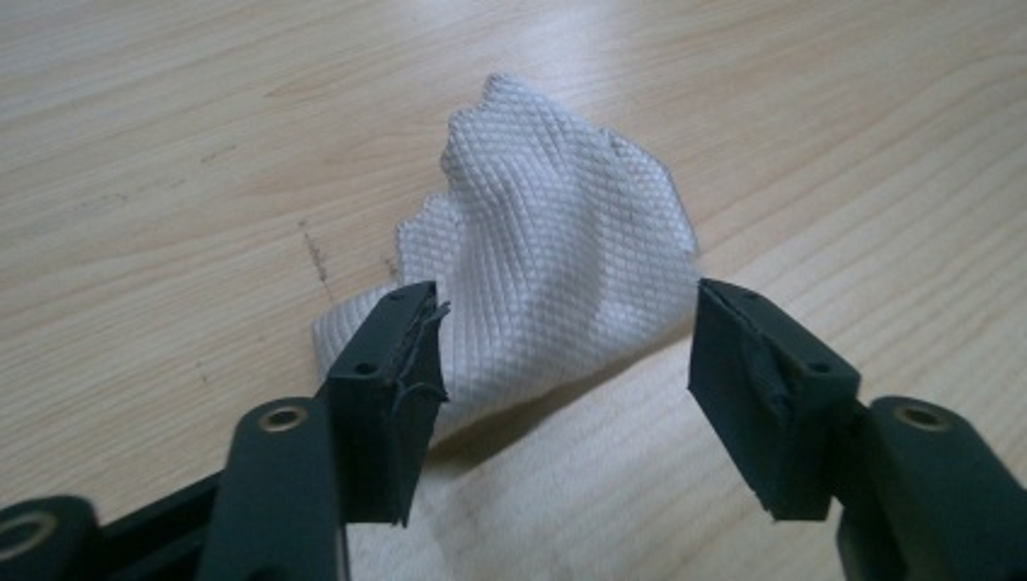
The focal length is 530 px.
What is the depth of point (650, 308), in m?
0.148
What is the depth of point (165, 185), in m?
0.201
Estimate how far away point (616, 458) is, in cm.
13.8
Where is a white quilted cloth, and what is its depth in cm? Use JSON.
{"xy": [553, 240], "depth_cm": 13.7}
